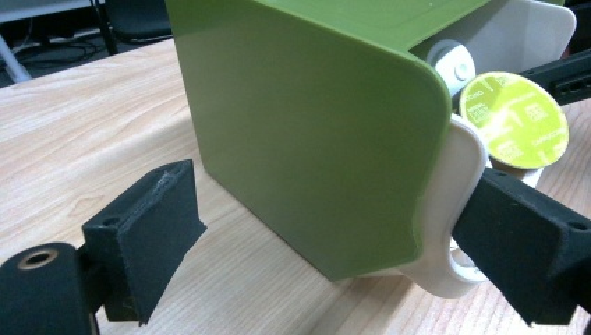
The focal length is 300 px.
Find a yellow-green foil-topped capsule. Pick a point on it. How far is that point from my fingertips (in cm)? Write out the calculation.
Where the fingertips would meet: at (321, 187), depth: about 11.4 cm
Yellow-green foil-topped capsule: at (515, 119), depth: about 14.3 cm
Ahead = object depth - fingertip depth = 14.3 - 11.4 = 2.9 cm
Right of the fingertips: about 9.5 cm
Down from the fingertips: about -3.1 cm
Total distance = sqrt(ahead^2 + right^2 + down^2) = sqrt(2.9^2 + 9.5^2 + (-3.1)^2) = 10.4 cm
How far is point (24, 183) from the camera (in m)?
0.205
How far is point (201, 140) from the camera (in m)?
0.192
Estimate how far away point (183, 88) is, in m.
0.296
